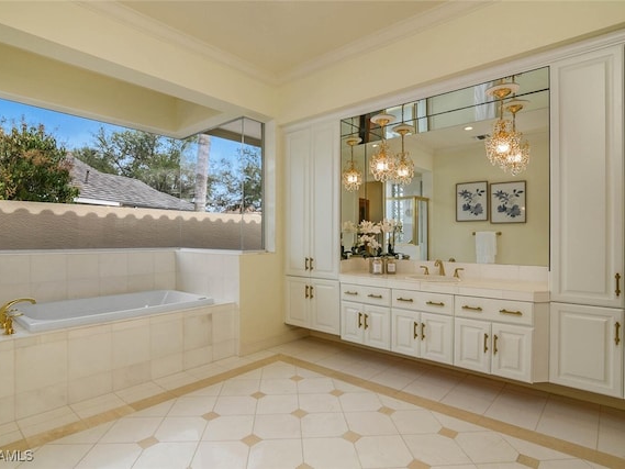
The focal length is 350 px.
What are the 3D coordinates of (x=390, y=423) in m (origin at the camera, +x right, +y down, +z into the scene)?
(0.51, 1.23, 2.28)

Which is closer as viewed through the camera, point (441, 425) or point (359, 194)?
point (441, 425)

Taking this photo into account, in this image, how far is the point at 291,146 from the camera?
12.9 feet

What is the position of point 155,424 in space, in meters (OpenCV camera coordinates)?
(-1.01, 1.22, 2.24)

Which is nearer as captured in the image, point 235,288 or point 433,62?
point 433,62

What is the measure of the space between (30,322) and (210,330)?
4.54 ft

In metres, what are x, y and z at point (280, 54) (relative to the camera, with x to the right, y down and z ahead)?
(-0.31, -1.73, 3.36)

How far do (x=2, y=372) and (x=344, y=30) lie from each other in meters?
3.50

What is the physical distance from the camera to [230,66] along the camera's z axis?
11.2 ft

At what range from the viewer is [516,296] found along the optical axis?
8.04 feet

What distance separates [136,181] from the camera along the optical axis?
4.47 metres

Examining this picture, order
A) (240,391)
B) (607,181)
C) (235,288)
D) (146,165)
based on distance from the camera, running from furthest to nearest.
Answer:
(146,165) → (235,288) → (240,391) → (607,181)

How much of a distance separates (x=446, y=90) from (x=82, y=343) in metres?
3.42

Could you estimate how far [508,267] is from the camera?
2.99m

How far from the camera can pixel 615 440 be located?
6.85 ft

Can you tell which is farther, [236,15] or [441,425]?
[236,15]

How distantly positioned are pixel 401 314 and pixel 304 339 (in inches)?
58.7

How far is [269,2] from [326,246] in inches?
85.0

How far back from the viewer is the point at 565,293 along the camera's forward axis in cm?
236

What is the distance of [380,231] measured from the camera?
12.2ft

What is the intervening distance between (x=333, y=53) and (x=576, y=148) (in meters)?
2.17

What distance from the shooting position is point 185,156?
463cm

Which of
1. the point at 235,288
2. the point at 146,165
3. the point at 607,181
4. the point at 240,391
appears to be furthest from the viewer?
the point at 146,165
